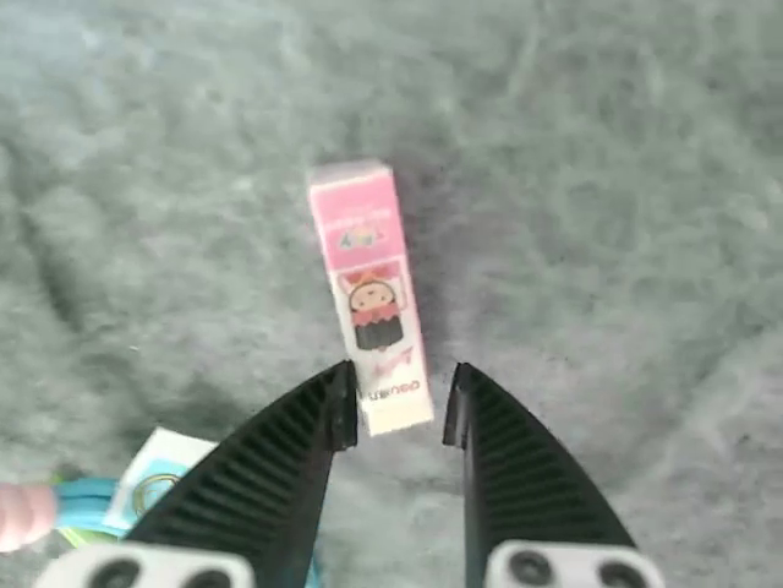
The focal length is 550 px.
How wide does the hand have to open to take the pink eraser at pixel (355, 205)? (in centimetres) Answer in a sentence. From the image, the width of the pink eraser at pixel (355, 205) is estimated at 1.6 centimetres.
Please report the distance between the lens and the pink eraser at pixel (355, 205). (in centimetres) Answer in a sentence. Along the camera's viewing axis, the pink eraser at pixel (355, 205) is 10.6 centimetres out.
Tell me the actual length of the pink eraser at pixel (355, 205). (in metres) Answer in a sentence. The physical length of the pink eraser at pixel (355, 205) comes to roughly 0.063 metres.
